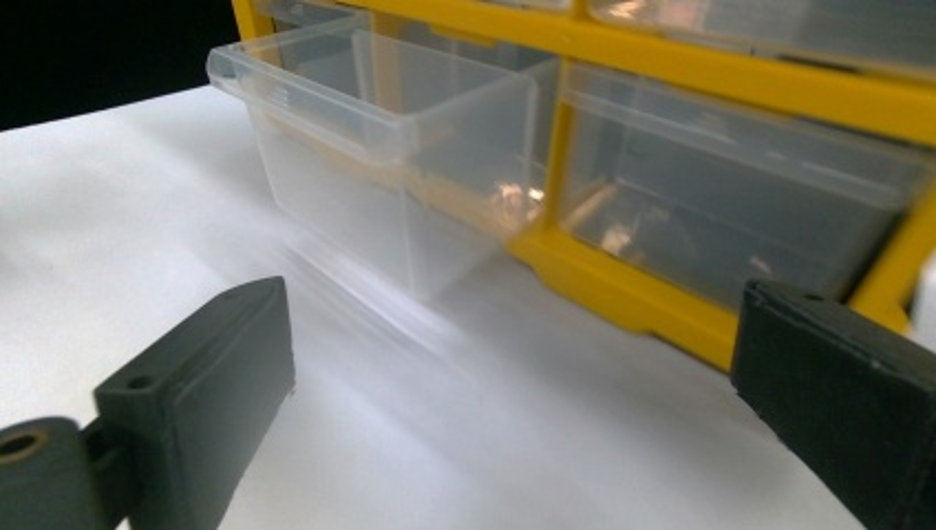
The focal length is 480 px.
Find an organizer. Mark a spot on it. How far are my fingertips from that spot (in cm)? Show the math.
Where the fingertips would meet: at (504, 301), depth ≈ 11.2 cm
Organizer: at (394, 122), depth ≈ 14.4 cm
Ahead = object depth − fingertip depth = 14.4 − 11.2 = 3.2 cm
Right of the fingertips ≈ -3.1 cm
Down from the fingertips ≈ -5.1 cm
Distance = √(ahead² + right² + down²) = √(3.2² + (-3.1)² + (-5.1)²) = 6.8 cm
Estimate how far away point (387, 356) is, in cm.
20.5
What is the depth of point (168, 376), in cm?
6.0
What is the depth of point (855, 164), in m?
0.136
